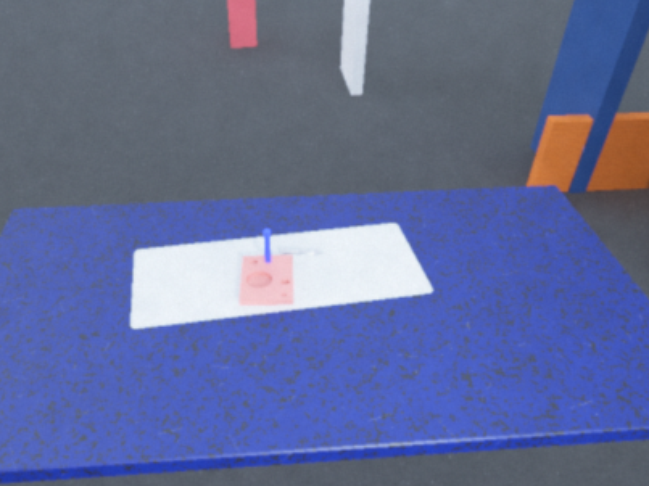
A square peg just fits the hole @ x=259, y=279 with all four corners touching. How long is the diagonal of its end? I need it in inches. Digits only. 1.7
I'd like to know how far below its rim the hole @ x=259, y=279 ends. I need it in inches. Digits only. 0.4
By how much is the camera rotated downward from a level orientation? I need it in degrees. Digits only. 37
